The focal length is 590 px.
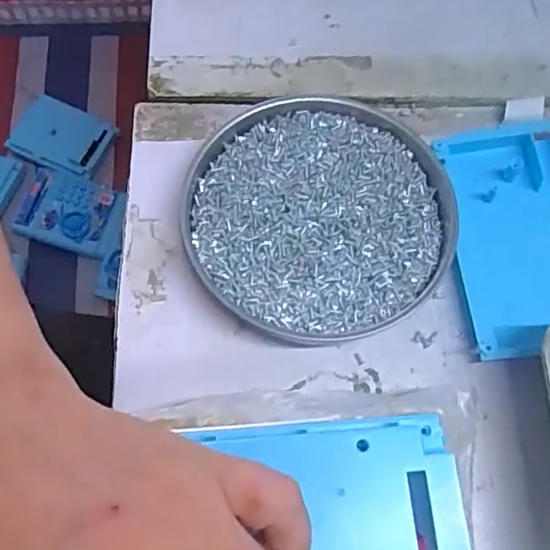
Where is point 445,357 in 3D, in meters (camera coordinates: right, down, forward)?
(0.086, 0.041, 0.296)

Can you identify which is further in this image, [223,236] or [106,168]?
[106,168]

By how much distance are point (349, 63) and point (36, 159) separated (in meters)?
0.844

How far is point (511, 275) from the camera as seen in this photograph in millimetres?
313

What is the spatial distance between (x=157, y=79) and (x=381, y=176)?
0.469ft

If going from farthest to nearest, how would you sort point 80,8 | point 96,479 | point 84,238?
point 80,8 → point 84,238 → point 96,479

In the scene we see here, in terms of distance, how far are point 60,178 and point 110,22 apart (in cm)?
36.6

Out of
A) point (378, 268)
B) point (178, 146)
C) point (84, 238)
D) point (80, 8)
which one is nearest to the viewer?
point (378, 268)

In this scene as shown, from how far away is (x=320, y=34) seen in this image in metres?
0.362

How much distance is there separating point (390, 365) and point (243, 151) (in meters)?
0.138

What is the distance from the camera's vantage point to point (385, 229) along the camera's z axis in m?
0.313

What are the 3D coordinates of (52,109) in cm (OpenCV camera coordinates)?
(-41.2, -30.7, 109.2)

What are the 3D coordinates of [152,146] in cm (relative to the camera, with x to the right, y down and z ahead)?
(-7.0, -7.3, 33.5)

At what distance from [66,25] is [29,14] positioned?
0.071 metres

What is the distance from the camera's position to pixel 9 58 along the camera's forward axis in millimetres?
1202

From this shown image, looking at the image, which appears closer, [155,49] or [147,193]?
[147,193]

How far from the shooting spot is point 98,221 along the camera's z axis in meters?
1.012

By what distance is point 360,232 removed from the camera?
31.3 cm

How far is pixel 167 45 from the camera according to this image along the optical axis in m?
0.355

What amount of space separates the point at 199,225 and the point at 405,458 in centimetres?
15.3

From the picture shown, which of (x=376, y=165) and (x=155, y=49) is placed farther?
(x=155, y=49)

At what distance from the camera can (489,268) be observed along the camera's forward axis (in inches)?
12.41

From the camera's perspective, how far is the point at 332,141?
324mm
